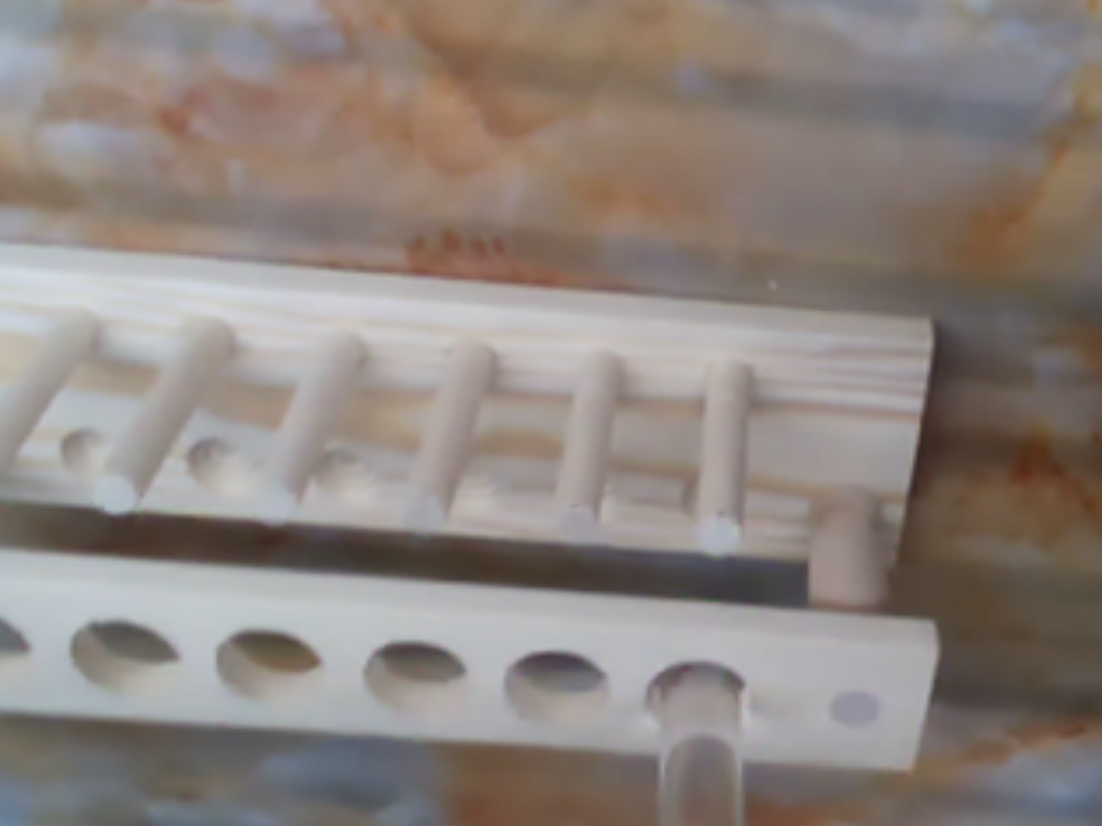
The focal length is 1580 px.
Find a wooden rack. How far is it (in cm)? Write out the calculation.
Position in the image: (334, 656)
Edge pixels: (327, 730), (359, 273)
Apparent size = sqrt((359 - 327)^2 + (730 - 273)^2) = 458 px
True size ≈ 10.1 cm
Distance = focal length * true size / apparent size = 1580 * 10.1 / 458 = 34.8 cm
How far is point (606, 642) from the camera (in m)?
0.31
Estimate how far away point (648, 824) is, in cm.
46.3
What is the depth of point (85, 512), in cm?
39.8
